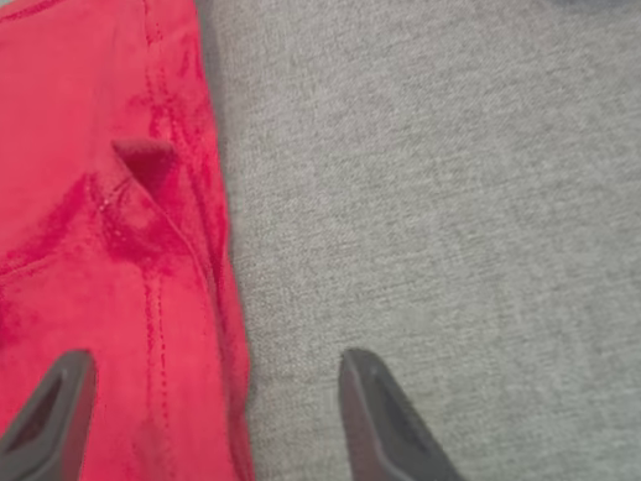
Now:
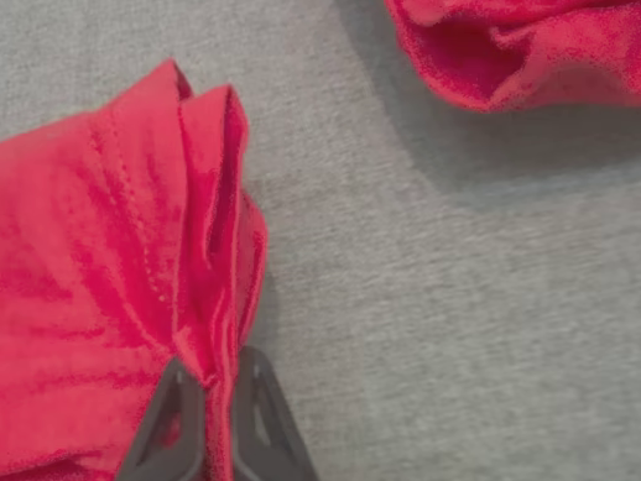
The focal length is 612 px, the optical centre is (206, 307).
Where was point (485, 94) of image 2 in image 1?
out of view
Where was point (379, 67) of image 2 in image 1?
out of view
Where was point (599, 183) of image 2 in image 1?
out of view
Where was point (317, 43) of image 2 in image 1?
out of view
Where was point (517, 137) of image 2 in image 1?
out of view
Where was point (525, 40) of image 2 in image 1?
out of view
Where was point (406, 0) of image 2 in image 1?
out of view
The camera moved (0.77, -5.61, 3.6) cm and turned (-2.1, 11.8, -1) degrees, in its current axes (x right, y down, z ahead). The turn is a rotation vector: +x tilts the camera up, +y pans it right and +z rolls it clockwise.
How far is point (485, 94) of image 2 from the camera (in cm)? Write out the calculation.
Match in image 1: out of view, so can't triangulate
Depth by eye ≈ 10.6 cm
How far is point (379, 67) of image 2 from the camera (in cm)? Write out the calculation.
Match in image 1: out of view, so can't triangulate
Depth by eye ≈ 14.6 cm
